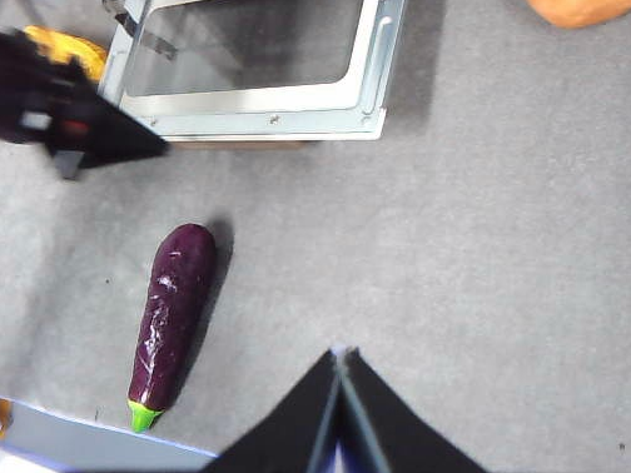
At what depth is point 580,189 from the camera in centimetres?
34.4

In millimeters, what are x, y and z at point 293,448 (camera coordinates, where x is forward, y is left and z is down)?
(86, 3, 32)

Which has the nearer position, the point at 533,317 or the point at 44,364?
the point at 533,317

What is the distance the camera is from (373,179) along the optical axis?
417 mm

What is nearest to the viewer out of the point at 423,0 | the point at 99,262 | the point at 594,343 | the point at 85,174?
the point at 594,343

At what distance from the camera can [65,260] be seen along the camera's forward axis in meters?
0.561

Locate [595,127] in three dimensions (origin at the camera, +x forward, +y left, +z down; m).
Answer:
(0.348, -0.175, -0.069)

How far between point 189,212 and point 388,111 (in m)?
0.194

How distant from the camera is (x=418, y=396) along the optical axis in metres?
0.363

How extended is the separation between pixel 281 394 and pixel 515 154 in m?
0.237

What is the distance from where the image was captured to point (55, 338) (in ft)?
1.784

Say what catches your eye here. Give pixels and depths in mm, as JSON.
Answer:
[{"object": "oven door", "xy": [379, 56], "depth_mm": 382}]

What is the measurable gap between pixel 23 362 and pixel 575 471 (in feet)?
1.622

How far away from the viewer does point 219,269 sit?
1.537 ft

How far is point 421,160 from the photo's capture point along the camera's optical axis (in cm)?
40.2

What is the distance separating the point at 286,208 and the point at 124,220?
6.88 inches

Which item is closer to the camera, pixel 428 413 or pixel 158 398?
pixel 428 413

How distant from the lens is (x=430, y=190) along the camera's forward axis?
394 millimetres
